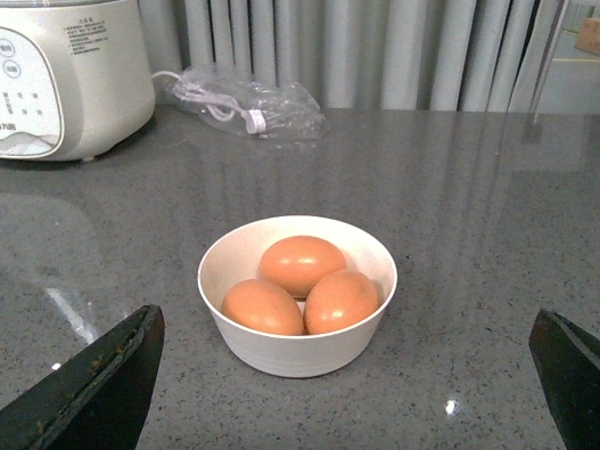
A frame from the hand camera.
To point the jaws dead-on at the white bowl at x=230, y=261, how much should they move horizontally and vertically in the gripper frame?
You'd move 57 mm to the left and 103 mm down.

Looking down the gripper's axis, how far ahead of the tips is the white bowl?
Roughly 169 mm ahead of the tips.

